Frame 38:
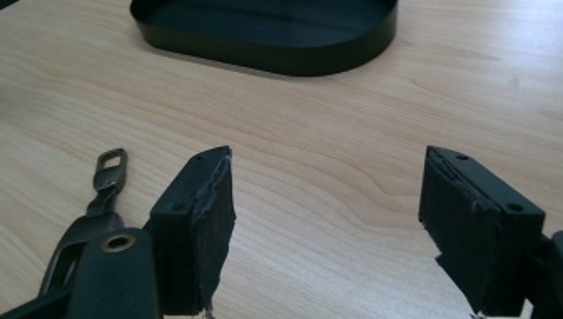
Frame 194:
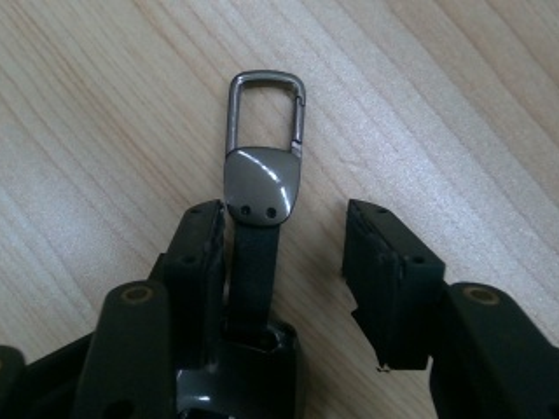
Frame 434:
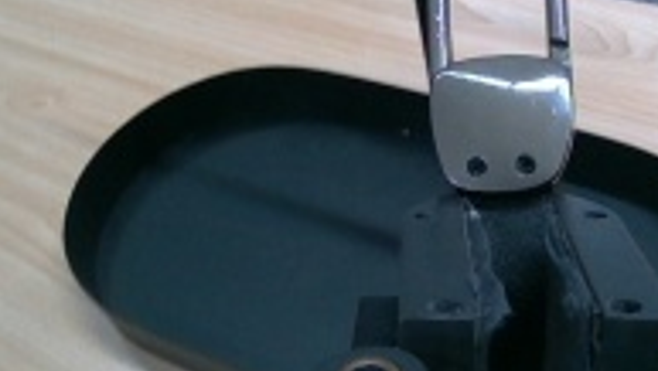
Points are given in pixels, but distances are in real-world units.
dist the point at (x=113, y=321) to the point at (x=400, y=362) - 25.9 cm
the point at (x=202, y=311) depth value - 32.6 cm
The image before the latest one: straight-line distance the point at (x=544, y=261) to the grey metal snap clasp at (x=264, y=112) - 9.1 cm
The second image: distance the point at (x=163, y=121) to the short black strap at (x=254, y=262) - 5.1 cm
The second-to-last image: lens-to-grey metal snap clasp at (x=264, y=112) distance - 11.0 cm
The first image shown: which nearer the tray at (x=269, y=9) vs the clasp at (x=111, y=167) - the clasp
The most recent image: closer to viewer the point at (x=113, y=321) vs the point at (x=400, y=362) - the point at (x=400, y=362)
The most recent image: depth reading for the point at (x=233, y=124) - 39.4 cm
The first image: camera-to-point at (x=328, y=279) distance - 19.6 cm
